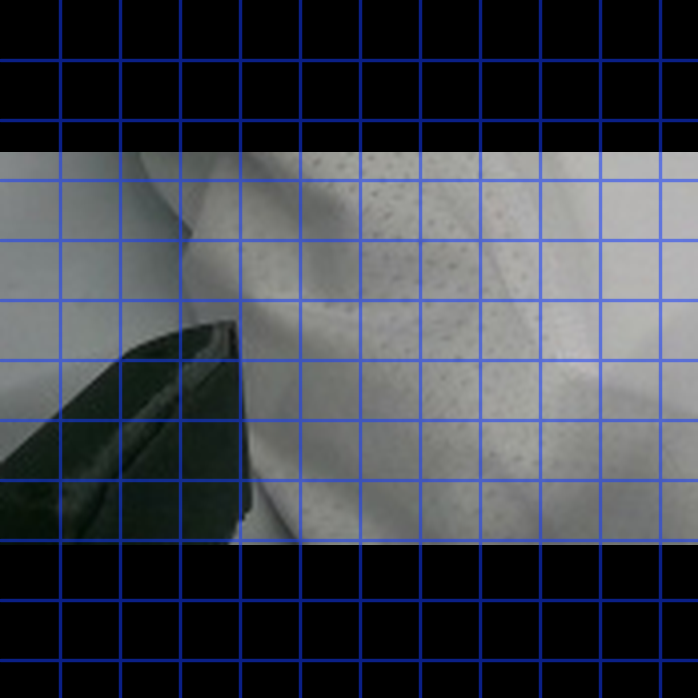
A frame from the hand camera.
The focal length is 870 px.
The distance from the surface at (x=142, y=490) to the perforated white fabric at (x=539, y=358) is 6.1 cm.
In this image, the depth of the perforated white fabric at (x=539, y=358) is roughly 11.5 cm.
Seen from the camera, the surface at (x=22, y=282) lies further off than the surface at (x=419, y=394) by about 2.0 cm.
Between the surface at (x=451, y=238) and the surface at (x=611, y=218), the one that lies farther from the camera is the surface at (x=611, y=218).
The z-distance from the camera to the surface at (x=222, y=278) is 11.5 cm.
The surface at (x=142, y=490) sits 7.2 cm from the camera.
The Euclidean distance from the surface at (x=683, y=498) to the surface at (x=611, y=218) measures 4.9 cm.
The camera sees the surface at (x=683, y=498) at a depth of 11.2 cm.
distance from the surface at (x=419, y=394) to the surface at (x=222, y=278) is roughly 3.0 cm
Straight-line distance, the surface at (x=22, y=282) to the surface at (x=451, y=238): 5.9 cm.
